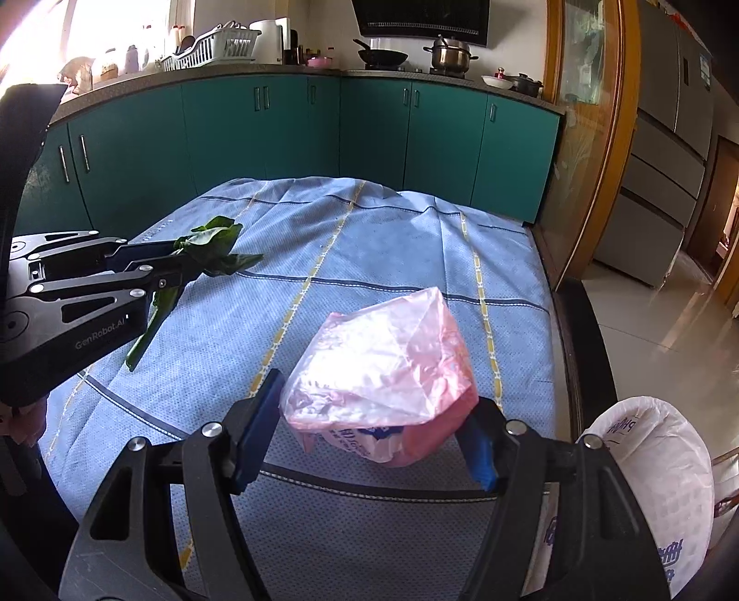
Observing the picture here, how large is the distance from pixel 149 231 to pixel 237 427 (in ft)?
1.349

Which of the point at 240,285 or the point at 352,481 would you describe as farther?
the point at 240,285

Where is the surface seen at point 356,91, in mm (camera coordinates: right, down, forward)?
(-57, -1201, 1323)

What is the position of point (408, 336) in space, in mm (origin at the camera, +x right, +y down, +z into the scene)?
(14, 12, 90)

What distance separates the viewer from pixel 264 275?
0.833ft

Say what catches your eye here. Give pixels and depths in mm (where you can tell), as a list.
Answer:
- white printed plastic bag [647, 467]
- crumpled pink plastic bag [384, 365]: 83 mm
- wooden glass door [587, 139]

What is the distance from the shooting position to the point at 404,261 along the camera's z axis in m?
0.278

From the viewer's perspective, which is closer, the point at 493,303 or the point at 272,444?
the point at 272,444

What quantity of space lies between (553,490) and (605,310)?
1.339 m

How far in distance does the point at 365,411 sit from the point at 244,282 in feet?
0.687

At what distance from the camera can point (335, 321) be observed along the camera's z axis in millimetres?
113

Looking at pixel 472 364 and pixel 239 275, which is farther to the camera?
pixel 239 275

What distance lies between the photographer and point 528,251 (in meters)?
0.309

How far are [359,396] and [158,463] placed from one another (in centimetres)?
6.6

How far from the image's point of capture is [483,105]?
1156 millimetres

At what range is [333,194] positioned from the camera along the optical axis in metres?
0.371

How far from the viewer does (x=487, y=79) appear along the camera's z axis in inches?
43.41

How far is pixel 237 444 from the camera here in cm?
6.7
